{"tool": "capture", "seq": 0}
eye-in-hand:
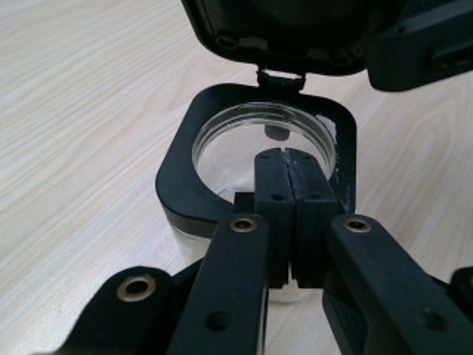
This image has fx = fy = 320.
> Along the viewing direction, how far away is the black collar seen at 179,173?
0.106 m
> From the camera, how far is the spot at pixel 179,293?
0.065 m
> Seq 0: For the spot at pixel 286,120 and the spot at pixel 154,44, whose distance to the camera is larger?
the spot at pixel 154,44
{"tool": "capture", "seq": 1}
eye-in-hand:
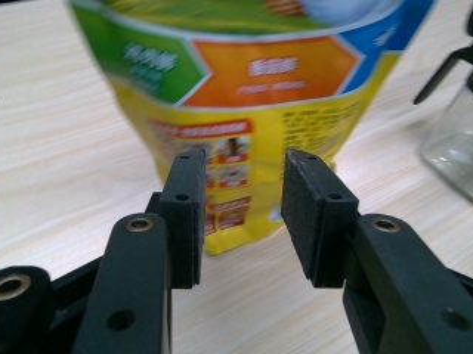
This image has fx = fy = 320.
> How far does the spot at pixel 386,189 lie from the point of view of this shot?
0.243 m
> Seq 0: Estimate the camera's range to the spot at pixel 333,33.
0.108 m
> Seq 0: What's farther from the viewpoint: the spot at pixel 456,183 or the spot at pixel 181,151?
the spot at pixel 456,183
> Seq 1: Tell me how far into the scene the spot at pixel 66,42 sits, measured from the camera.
0.353 m
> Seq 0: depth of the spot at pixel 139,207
0.210 m
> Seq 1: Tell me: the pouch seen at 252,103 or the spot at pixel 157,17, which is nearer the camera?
the spot at pixel 157,17
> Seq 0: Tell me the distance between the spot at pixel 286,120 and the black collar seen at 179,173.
0.059 m
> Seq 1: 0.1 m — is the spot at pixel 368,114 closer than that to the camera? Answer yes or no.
no
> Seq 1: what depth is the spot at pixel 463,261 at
0.209 m
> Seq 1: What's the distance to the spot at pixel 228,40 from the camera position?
0.120 m
